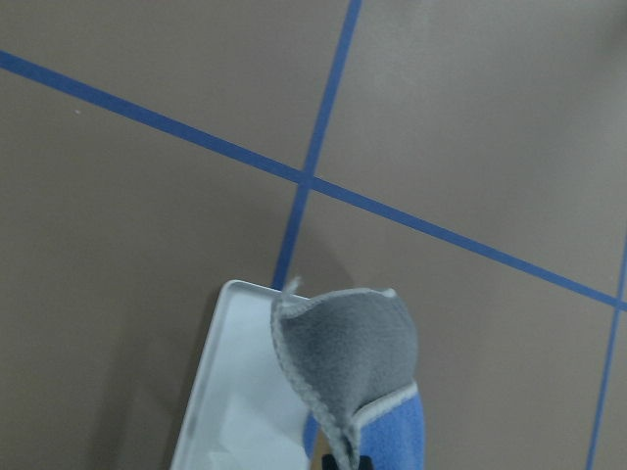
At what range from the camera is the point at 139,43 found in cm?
29.5

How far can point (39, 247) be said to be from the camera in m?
0.27

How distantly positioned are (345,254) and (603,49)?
0.39 meters

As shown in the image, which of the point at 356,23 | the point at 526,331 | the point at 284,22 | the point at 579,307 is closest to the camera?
the point at 284,22

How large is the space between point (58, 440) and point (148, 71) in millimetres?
237

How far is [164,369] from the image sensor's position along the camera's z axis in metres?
0.30

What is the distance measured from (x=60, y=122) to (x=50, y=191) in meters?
0.04

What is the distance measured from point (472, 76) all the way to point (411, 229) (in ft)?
0.51

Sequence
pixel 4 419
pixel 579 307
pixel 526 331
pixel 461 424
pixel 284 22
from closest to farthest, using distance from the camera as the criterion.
1. pixel 4 419
2. pixel 284 22
3. pixel 461 424
4. pixel 526 331
5. pixel 579 307

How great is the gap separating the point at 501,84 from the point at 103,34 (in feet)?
1.12

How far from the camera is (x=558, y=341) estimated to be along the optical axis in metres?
0.46

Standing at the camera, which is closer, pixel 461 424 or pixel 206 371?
pixel 206 371

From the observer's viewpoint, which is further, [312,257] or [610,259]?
[610,259]

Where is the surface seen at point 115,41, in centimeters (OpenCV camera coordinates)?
(-12.6, -12.5, 28.8)

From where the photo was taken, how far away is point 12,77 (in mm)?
265

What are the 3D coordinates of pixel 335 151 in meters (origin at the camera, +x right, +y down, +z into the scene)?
(0.017, -0.067, 0.355)

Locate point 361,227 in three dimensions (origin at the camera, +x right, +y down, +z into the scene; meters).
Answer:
(0.038, -0.008, 0.365)

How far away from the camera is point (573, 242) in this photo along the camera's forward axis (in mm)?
474

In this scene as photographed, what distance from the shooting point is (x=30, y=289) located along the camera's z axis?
269mm

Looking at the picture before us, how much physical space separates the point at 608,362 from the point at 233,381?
1.381 feet

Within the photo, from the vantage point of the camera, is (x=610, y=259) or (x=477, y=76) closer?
(x=477, y=76)

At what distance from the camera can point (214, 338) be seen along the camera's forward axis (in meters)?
0.32

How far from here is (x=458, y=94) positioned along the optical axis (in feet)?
1.34
